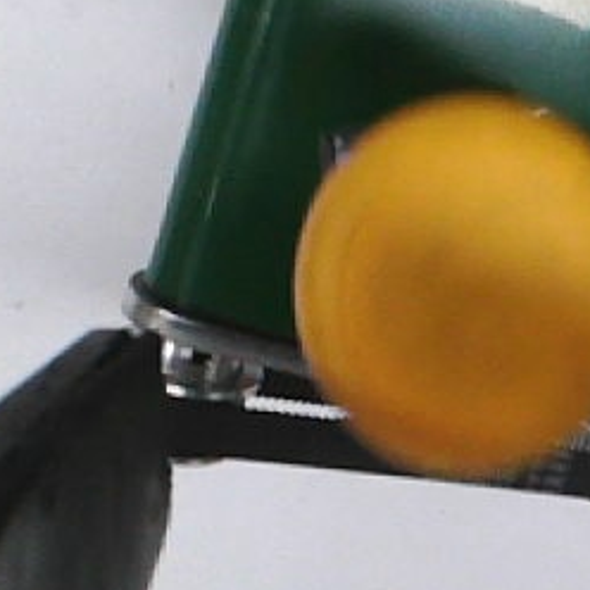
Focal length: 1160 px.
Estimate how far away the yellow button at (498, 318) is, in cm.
14.5
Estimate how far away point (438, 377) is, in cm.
14.0
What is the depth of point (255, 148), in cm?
19.4
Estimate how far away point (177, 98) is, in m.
0.26
